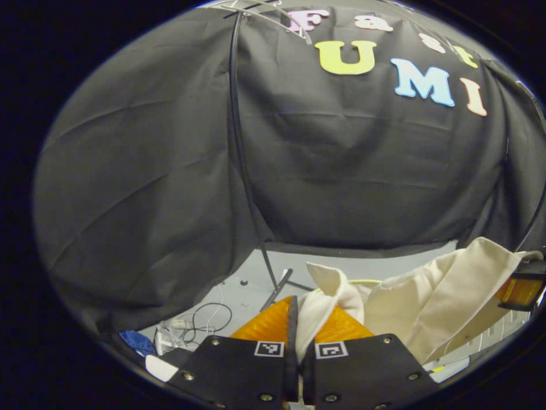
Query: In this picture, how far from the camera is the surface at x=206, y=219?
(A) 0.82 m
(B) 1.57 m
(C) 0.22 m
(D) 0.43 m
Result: A
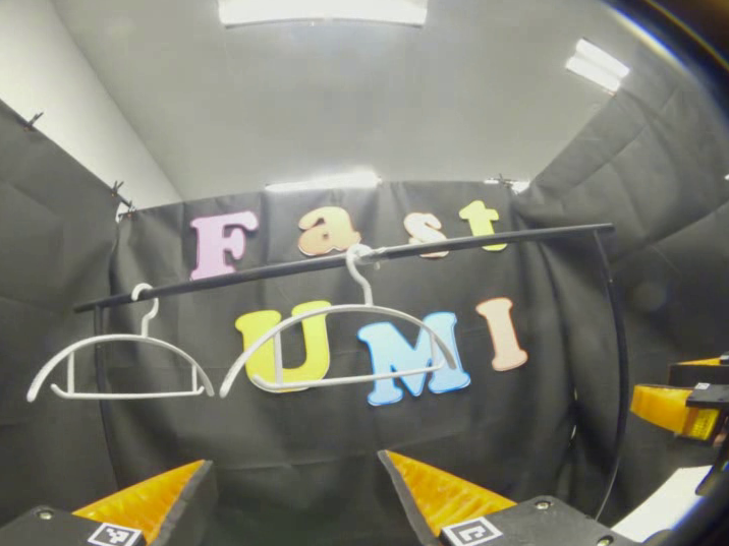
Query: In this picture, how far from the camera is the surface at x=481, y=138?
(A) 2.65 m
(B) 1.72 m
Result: A
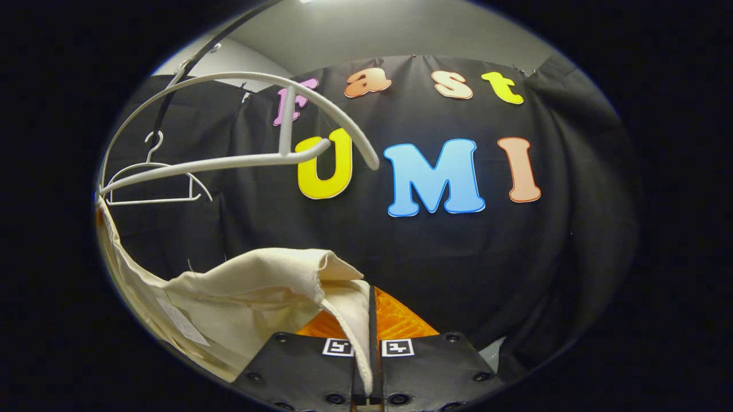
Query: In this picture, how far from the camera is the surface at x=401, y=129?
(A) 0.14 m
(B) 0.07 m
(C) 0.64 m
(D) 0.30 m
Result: C
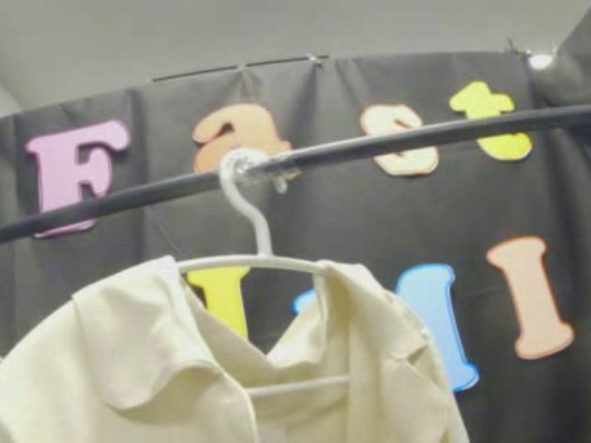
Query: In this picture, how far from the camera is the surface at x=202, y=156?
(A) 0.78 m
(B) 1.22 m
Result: B
